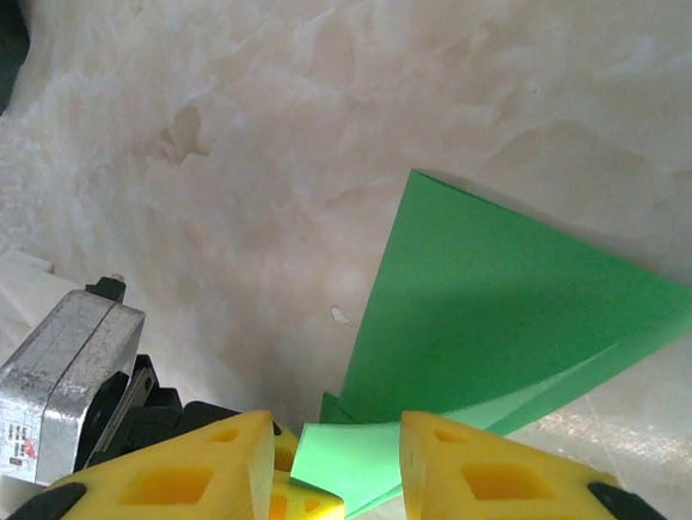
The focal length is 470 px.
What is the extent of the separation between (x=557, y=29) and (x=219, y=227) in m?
0.17

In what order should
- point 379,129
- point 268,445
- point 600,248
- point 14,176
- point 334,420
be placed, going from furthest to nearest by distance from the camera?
point 14,176 > point 334,420 > point 379,129 > point 600,248 > point 268,445

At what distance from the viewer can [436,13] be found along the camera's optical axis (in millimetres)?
141

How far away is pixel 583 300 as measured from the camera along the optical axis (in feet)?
0.41

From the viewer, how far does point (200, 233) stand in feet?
0.79

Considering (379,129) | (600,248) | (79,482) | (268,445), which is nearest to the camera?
(79,482)

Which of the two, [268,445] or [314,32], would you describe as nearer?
[268,445]

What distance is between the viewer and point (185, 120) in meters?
0.23

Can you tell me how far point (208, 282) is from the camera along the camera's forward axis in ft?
0.80

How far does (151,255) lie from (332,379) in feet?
0.49

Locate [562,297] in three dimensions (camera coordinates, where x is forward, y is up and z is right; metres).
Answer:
(0.128, -0.010, 0.059)

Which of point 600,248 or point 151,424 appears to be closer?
point 600,248

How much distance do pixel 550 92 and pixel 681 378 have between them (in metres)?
0.08

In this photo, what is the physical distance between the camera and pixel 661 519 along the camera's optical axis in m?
0.06

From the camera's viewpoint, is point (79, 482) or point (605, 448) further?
point (605, 448)

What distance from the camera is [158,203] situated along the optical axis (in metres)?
0.27

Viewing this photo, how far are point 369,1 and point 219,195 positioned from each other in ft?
0.37

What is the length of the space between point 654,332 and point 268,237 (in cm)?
14.6

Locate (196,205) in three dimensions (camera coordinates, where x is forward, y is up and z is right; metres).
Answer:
(0.240, 0.028, -0.077)

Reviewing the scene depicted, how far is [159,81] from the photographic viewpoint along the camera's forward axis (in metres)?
0.24

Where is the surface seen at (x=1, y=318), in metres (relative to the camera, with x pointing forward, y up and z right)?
(0.138, -0.018, -0.104)

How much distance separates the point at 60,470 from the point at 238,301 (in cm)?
11.1

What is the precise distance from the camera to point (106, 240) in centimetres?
31.7
